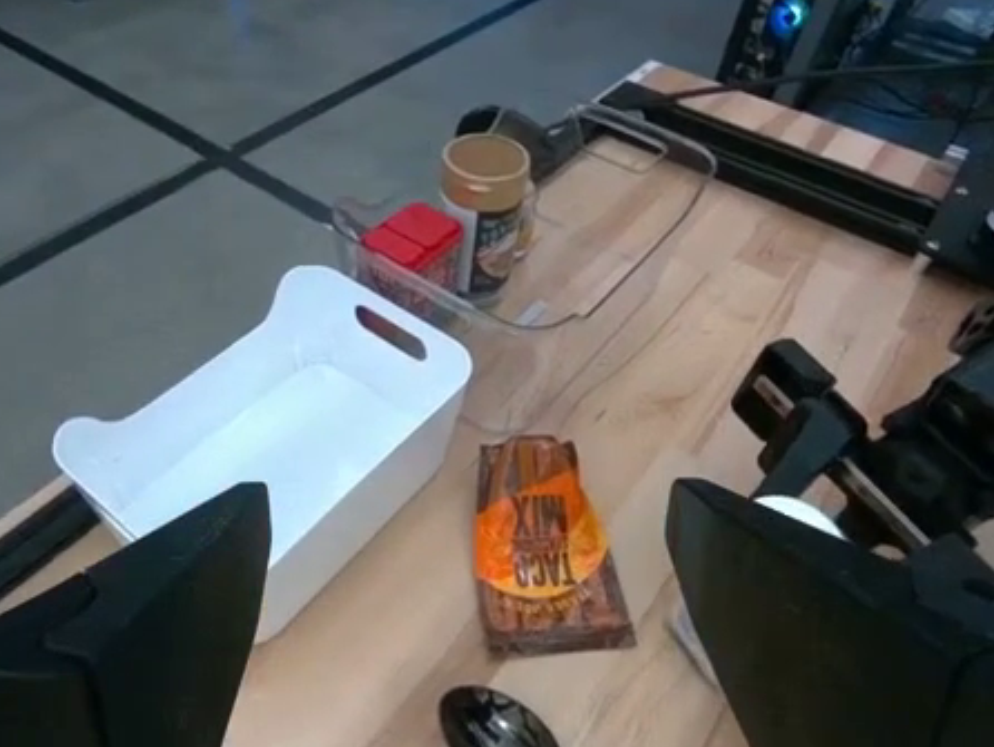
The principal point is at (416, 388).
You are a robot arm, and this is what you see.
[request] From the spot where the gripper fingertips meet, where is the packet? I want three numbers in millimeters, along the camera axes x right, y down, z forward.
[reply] (61, 71, 304)
